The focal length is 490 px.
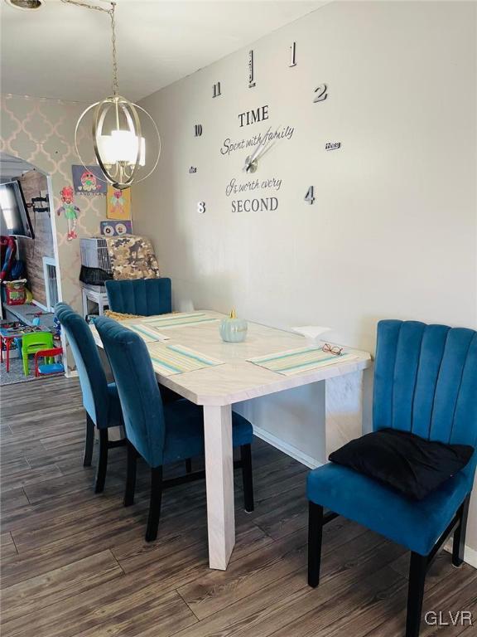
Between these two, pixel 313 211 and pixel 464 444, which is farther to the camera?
pixel 313 211

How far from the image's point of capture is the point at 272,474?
2.75 meters

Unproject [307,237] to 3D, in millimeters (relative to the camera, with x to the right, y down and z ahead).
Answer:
(375, -438, 2668)

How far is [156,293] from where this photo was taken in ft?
12.1

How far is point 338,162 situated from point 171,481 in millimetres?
1699

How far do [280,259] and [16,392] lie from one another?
2665 millimetres

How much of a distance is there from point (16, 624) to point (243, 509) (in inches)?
42.1

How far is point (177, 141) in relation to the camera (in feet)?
12.4

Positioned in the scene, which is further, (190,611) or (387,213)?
(387,213)

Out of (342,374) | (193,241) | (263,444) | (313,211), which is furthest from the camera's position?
(193,241)

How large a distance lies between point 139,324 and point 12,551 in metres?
1.41

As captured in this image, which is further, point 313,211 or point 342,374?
point 313,211

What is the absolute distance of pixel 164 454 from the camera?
6.93 ft

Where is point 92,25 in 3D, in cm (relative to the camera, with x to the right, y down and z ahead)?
(-76, -153, 257)

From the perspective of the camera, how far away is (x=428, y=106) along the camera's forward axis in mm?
1985

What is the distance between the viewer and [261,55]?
283cm

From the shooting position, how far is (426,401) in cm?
195

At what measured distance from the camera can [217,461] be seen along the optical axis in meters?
1.93

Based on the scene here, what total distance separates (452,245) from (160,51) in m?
2.17

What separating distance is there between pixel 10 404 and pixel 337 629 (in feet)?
10.1

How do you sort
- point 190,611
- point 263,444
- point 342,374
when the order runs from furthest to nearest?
point 263,444
point 342,374
point 190,611

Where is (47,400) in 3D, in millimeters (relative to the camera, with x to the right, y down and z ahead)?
(-1540, 658, 3971)

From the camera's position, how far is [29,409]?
3.79 meters
